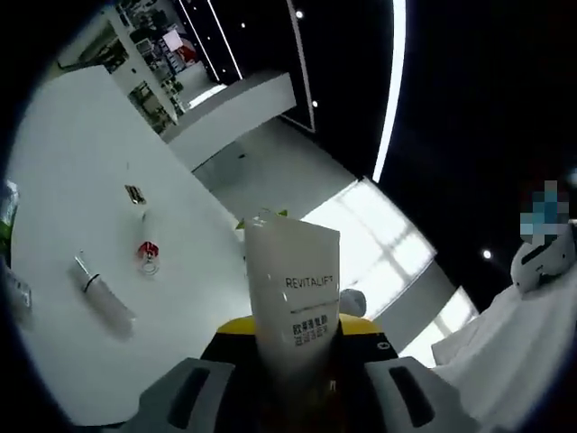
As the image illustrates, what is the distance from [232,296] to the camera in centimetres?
58.6

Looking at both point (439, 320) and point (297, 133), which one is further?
point (297, 133)

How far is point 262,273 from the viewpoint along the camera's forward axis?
63mm

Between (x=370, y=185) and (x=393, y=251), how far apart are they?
1.151 m

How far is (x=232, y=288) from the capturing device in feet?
2.083

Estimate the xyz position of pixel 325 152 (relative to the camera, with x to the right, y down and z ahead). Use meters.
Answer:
(0.526, -1.366, 3.252)

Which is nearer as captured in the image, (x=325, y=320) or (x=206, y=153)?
(x=325, y=320)

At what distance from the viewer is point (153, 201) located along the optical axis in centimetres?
44.6

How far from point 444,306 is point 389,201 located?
6.428ft

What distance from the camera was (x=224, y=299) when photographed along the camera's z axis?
1.726 ft

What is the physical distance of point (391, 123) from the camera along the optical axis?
5.152 ft

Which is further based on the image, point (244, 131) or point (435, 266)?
point (244, 131)

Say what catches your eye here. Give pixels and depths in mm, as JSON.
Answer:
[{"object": "long light strip", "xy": [394, 80], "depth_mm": 1134}]

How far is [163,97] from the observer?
1.629 m

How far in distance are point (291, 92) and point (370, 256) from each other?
288.0 cm

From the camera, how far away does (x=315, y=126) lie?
321.7 cm

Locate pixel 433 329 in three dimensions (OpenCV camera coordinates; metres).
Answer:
(2.049, 1.527, 2.014)

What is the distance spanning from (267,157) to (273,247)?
11.575ft
